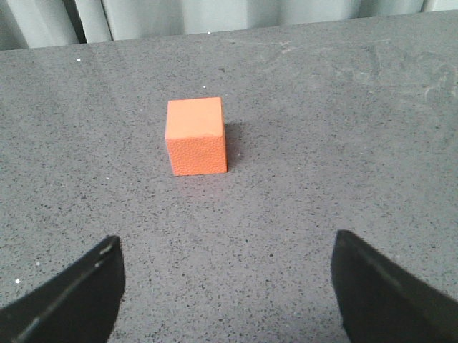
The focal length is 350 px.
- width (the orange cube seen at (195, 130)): 5.9 cm
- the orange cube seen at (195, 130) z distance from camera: 35.9 cm
